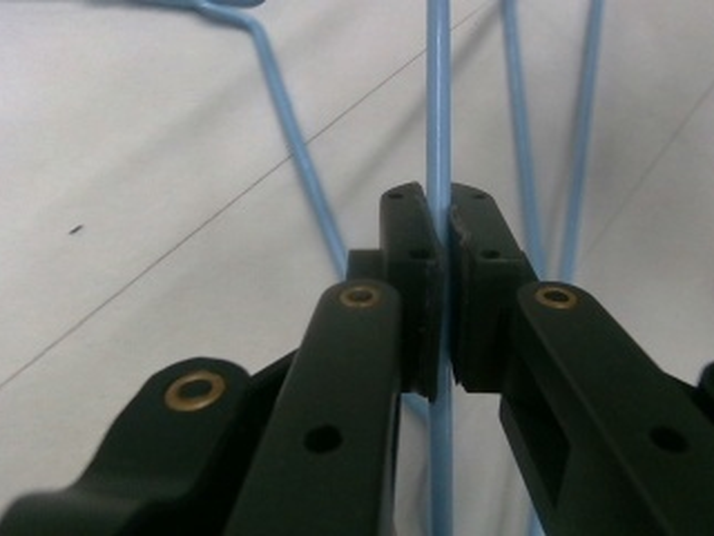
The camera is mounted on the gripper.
What's the 3D distance the surface at (349, 302) to the surface at (88, 135)? Answer: ~11.2cm
Out of the surface at (88, 135) and the surface at (558, 474), which is closer in? Answer: the surface at (558, 474)
For the surface at (349, 302) and the surface at (340, 441), how much farther from the camera is the first? Answer: ~2.5cm
Tell me the distance from the viewpoint to the surface at (277, 514). Answer: ~4.5cm
What's the depth to the surface at (663, 211)? Answer: ~17.0cm
